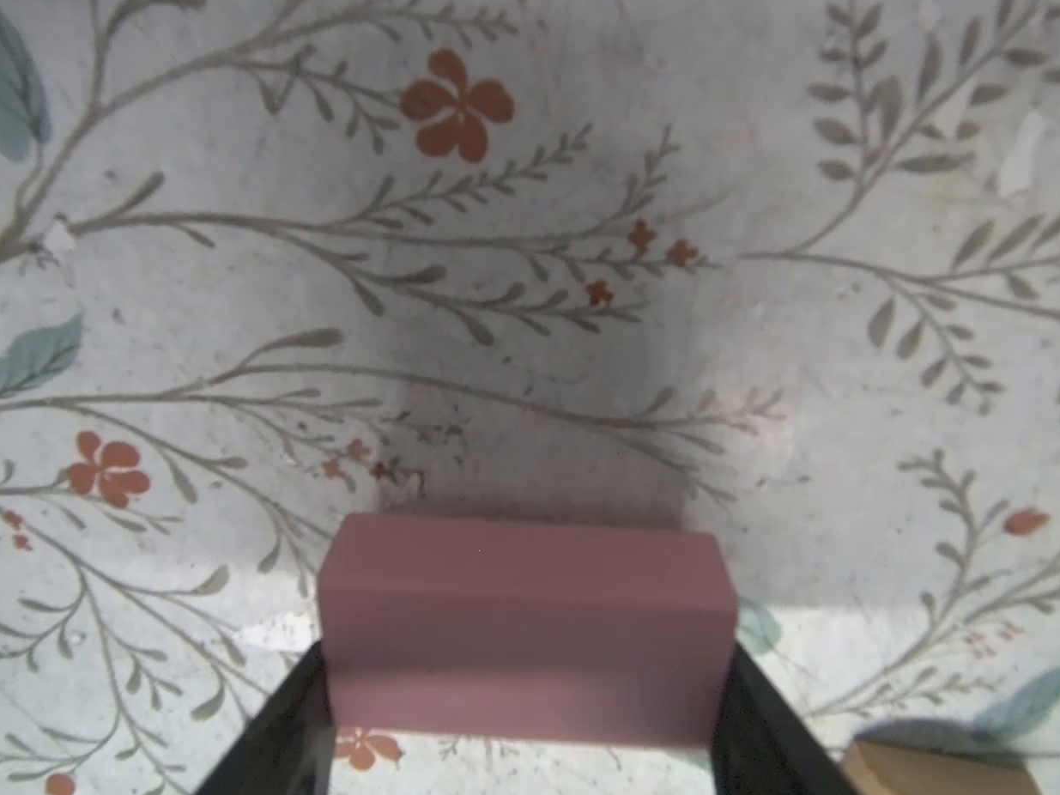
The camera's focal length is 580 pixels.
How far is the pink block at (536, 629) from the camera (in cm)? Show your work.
Physical size ~ 6.0 cm
Edges: (321, 617), (734, 641)
Apparent size = sqrt((734 - 321)**2 + (641 - 617)**2) = 414 px
Distance = focal length * physical size / apparent size = 580 * 6.0 / 414 = 8.4 cm
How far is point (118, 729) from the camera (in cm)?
13.1
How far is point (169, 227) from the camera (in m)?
0.089
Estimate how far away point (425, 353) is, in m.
0.094
